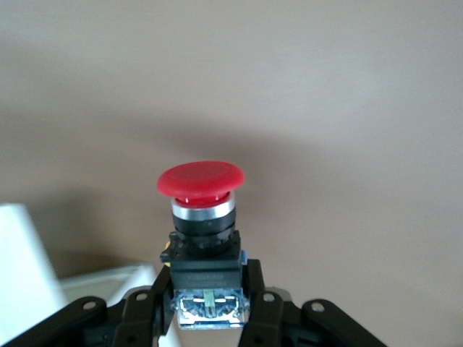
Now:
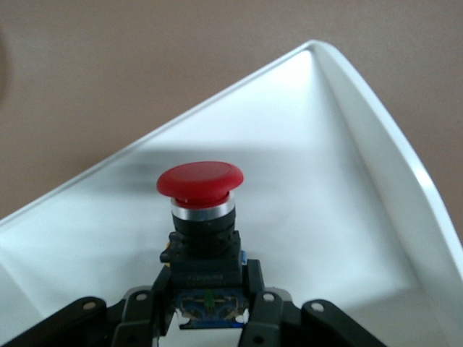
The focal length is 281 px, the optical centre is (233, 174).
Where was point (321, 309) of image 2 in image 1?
on the gripper
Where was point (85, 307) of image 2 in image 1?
on the gripper
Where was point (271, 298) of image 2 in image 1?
on the gripper
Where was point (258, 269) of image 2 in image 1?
on the gripper
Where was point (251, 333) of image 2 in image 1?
on the gripper
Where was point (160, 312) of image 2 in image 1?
on the gripper
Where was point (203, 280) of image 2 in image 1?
moved
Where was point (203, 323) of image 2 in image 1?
moved
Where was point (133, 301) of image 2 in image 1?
on the gripper
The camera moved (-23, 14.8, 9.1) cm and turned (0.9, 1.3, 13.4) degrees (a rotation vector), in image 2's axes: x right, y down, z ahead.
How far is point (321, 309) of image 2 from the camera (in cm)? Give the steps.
Match in image 1: it moves with the camera, so can't triangulate
Depth by eye ≈ 10.7 cm
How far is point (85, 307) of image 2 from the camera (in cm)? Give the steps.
Match in image 1: it moves with the camera, so can't triangulate
Depth by eye ≈ 10.8 cm
